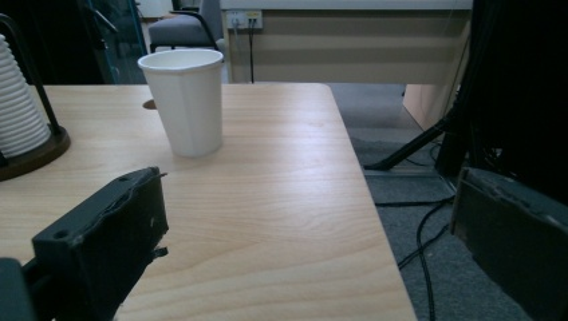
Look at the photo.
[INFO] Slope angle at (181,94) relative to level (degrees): 82
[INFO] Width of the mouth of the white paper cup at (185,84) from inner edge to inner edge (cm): 7
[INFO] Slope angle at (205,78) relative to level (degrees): 82
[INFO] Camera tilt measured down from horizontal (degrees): 32
